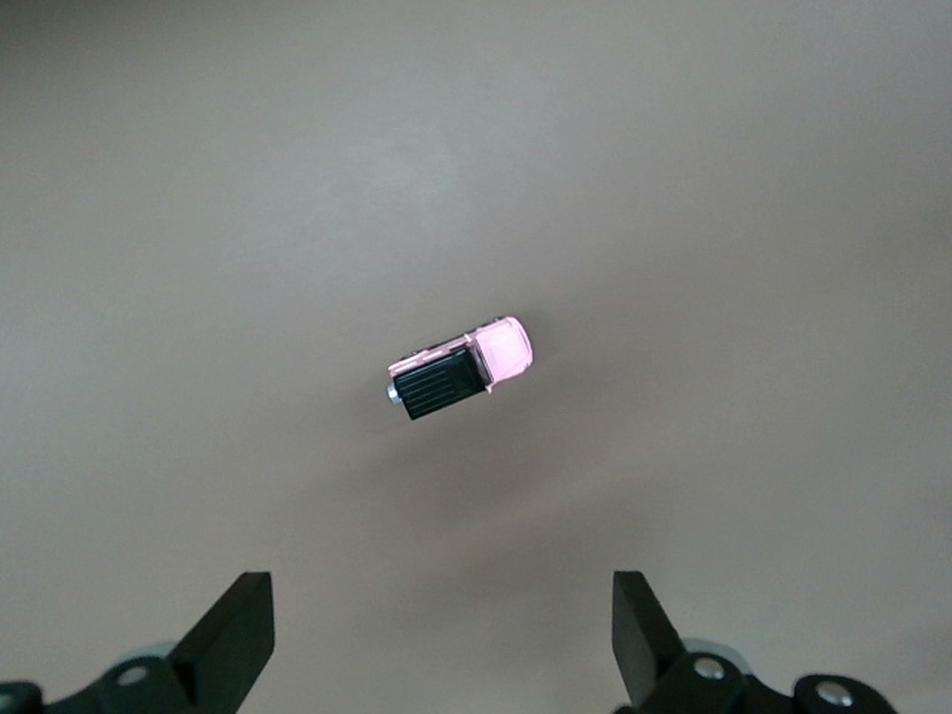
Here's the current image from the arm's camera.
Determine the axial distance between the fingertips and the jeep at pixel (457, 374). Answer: 334 millimetres
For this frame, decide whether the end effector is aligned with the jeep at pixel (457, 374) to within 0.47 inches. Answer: No
